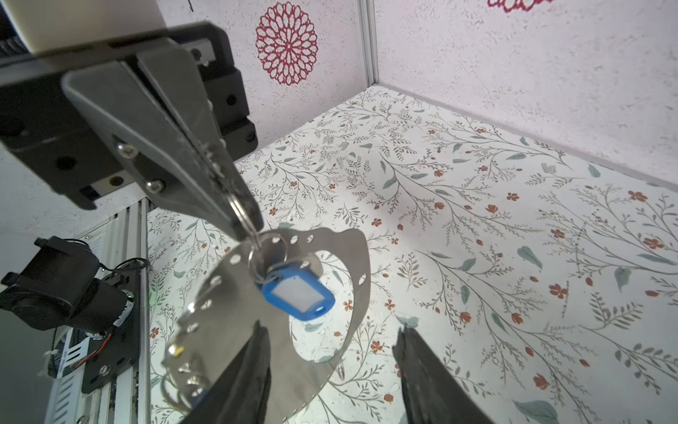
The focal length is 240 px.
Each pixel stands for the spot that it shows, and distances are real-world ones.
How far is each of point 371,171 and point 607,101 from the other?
1.242 feet

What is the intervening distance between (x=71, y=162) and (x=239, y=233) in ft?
0.30

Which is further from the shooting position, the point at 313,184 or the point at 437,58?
the point at 437,58

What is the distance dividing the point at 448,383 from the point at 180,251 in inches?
20.29

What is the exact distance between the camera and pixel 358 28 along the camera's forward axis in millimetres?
686

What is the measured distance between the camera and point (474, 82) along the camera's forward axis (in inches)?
20.62

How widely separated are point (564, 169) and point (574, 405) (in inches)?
12.48

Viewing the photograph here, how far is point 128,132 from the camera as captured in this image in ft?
0.28

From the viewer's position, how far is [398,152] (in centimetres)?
50.0

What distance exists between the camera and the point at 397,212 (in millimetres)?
401

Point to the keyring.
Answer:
(298,292)

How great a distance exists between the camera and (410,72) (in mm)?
653

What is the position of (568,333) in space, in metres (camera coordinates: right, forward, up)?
(0.245, 0.250, -0.125)

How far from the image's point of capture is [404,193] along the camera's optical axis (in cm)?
42.4

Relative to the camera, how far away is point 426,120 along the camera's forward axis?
55.2 cm

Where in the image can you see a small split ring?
(240, 209)

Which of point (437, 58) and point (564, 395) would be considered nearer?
point (564, 395)

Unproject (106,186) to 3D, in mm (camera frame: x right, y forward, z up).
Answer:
(-120, 124, 10)

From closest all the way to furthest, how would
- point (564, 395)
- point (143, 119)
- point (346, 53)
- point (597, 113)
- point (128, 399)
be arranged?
point (143, 119)
point (564, 395)
point (128, 399)
point (597, 113)
point (346, 53)
